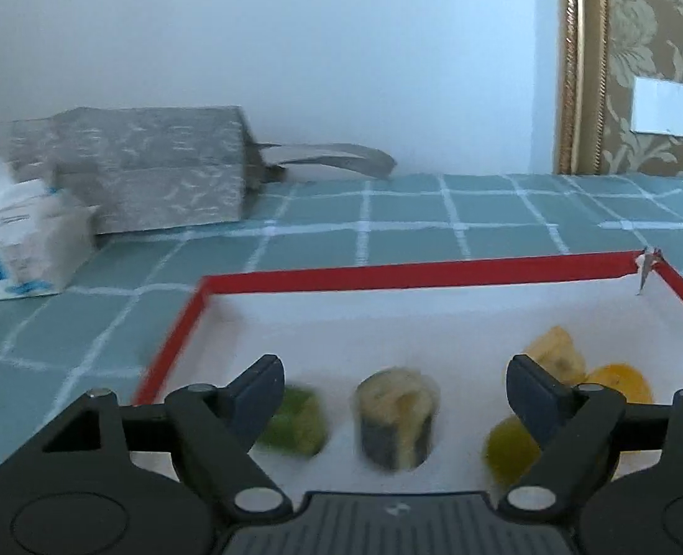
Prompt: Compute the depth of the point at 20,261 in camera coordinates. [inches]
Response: 13.6 inches.

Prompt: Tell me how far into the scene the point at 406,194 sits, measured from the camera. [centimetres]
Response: 52.9 centimetres.

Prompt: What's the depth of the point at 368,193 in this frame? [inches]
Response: 21.0 inches.

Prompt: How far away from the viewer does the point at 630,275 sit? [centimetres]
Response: 29.3 centimetres.

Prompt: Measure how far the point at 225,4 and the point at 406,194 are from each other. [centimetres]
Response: 44.5 centimetres.

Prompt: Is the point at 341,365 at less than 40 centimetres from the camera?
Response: Yes.

